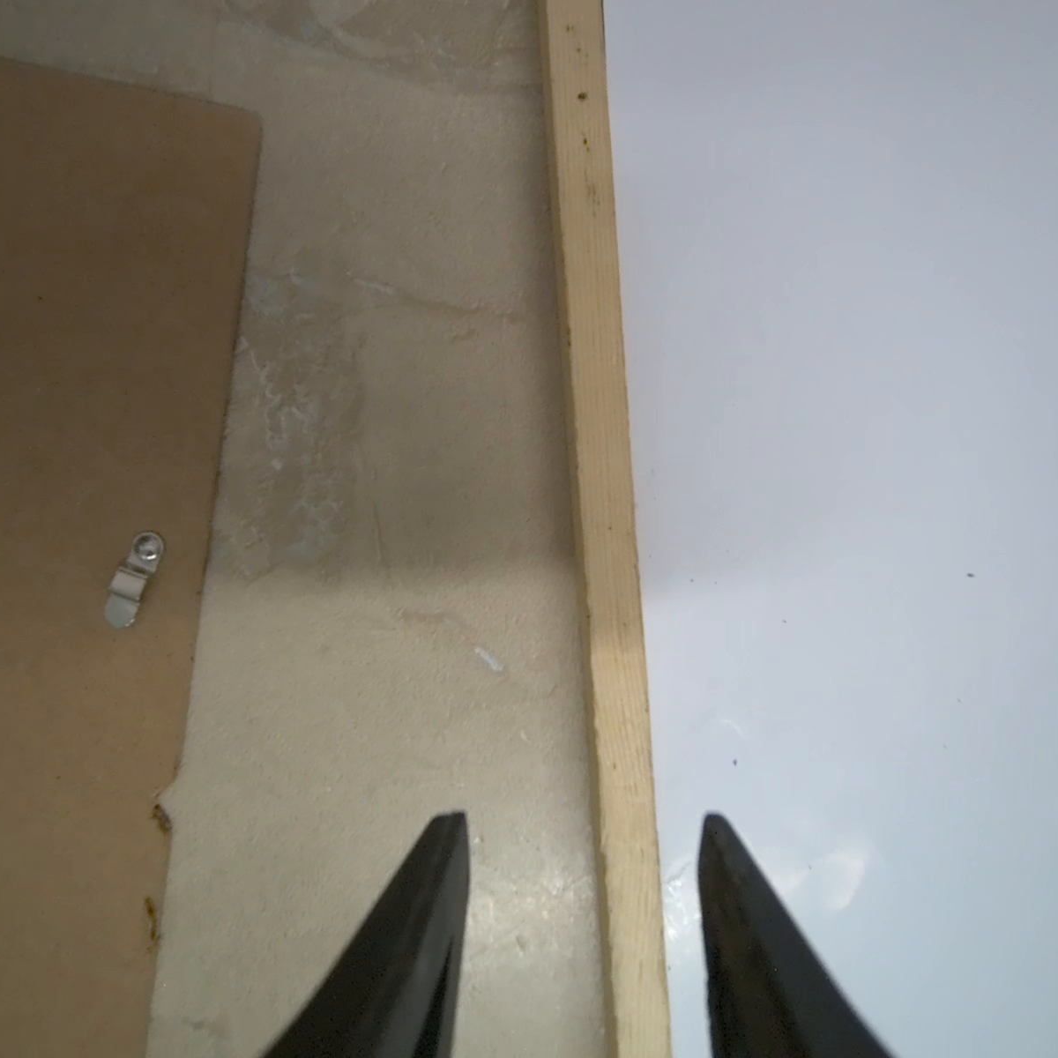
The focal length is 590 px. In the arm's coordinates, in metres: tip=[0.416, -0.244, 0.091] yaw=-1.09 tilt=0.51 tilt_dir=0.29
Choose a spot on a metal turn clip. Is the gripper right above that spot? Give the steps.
Metal turn clip: at (136, 578)
Spot straight below the gripper: (547, 713)
Error right in the image ≈ -0.106 m
Error up in the image ≈ 0.036 m
Image right, in the arm's axes = (cos(yaw), sin(yaw)) = (cos(-1.09), sin(-1.09)) = (0.462, -0.887)
Image up, in the arm's axes = (-sin(yaw), cos(yaw)) = (0.887, 0.462)
Move = error right * image right + error up * image up = -0.106 * (0.462, -0.887) + 0.036 * (0.887, 0.462) = (-0.017, 0.111) m
New position = tip + move = (0.416, -0.244) + (-0.017, 0.111) = (0.399, -0.133) m
Distance to move = sqrt((-0.017)^2 + 0.111^2) = 0.112 m
Lined up (within 0.02 m)? 0.112 >= 0.02, so no
